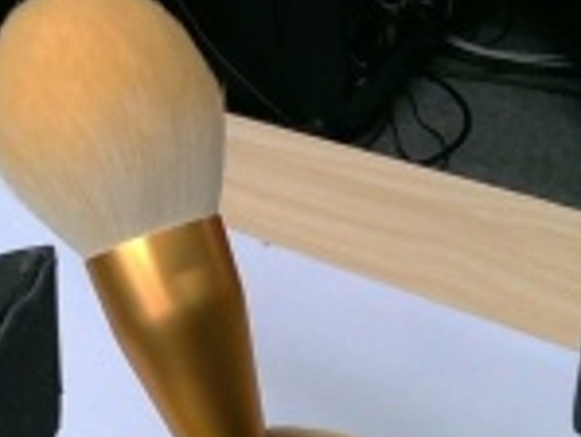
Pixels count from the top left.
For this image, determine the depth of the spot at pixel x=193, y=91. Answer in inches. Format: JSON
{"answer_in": 6.4}

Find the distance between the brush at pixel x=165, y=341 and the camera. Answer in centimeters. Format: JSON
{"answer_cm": 15.5}

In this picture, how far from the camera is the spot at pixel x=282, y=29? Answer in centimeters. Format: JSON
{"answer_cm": 138.0}

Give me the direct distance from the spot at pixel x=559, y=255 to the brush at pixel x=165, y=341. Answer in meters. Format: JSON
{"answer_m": 0.240}

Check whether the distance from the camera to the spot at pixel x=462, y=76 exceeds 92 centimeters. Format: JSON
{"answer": true}

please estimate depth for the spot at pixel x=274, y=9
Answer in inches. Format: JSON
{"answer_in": 53.7}

